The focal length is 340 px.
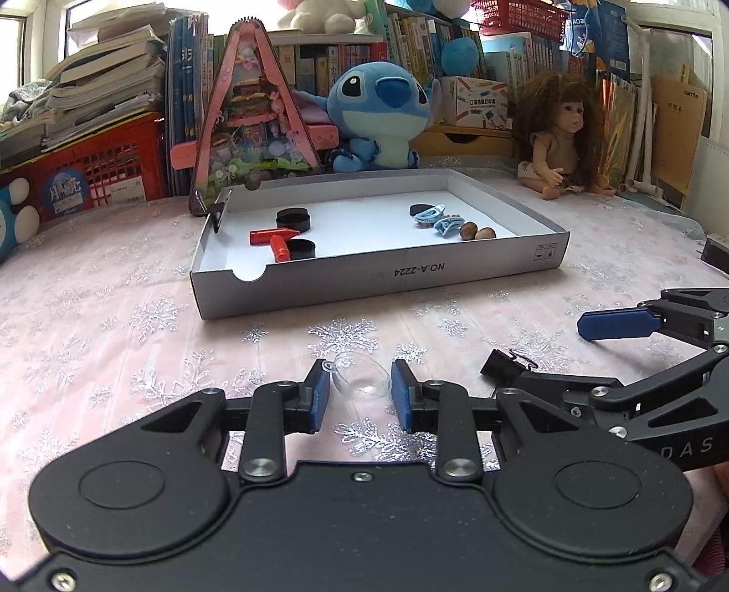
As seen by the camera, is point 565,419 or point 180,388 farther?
point 180,388

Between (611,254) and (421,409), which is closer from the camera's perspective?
(421,409)

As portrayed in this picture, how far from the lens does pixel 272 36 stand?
1.368ft

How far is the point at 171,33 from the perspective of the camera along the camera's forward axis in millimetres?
336

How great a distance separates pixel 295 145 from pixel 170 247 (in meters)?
0.201

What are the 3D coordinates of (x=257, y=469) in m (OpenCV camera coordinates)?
(-0.021, 0.037, 0.059)

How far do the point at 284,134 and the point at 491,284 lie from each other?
0.311 metres

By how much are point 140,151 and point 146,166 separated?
0.086 ft

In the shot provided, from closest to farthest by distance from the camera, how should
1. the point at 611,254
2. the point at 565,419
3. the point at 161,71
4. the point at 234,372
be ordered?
the point at 565,419
the point at 234,372
the point at 611,254
the point at 161,71

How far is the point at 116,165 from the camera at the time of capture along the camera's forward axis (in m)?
0.391

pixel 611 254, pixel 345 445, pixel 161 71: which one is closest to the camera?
pixel 345 445

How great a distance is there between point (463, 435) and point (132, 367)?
0.185m

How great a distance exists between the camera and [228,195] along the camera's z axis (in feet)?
1.215

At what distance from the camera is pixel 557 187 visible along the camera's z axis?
0.492 meters

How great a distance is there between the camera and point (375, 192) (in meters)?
0.426

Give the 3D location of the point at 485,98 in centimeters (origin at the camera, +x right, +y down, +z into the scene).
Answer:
(22.7, -35.2, 53.4)

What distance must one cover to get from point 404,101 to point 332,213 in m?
0.184

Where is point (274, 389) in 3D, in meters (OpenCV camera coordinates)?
(-0.027, 0.031, 0.097)

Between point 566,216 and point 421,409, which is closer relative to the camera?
point 421,409

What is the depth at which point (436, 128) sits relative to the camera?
1.778 feet

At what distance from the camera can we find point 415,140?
0.529 meters

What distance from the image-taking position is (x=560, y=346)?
7.44 inches

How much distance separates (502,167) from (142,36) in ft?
2.124
